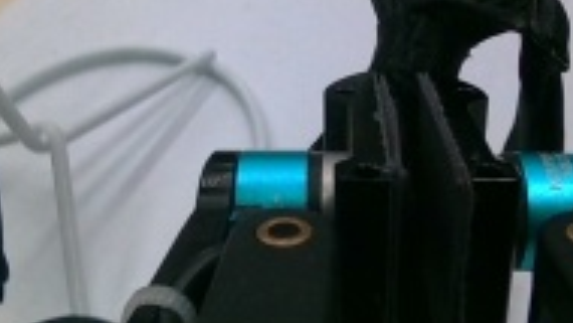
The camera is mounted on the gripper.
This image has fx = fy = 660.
Depth to point <369, 125>, please. approx. 3.5 inches
distance camera point <363, 209> approx. 3.2 inches
I need to know: is point <140, 261> over 5 inches from the camera? Answer yes or no. yes
please estimate depth for point <378, 243> approx. 3.2 inches
